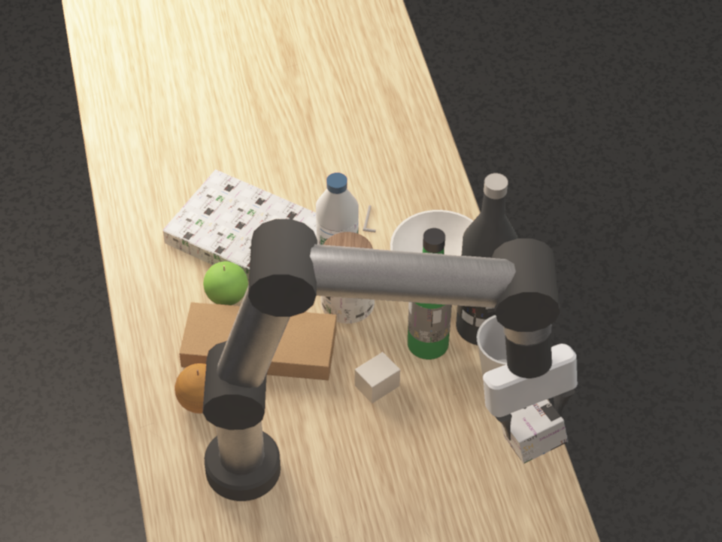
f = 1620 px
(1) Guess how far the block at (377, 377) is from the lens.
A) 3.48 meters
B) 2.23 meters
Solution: B
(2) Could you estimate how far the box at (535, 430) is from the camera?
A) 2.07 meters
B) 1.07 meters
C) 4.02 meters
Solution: A
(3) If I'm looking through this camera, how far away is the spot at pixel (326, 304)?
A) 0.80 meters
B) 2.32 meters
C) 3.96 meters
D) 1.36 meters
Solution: B
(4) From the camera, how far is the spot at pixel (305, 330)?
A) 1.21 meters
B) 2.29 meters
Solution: B
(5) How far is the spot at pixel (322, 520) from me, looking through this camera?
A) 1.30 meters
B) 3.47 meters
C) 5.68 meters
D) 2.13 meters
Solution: D
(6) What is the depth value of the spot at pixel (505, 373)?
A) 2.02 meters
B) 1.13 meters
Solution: A
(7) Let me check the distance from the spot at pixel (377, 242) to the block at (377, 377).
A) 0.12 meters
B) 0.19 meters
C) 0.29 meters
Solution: C
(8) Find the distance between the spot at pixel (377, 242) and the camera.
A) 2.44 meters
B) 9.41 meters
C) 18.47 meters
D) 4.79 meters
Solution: A
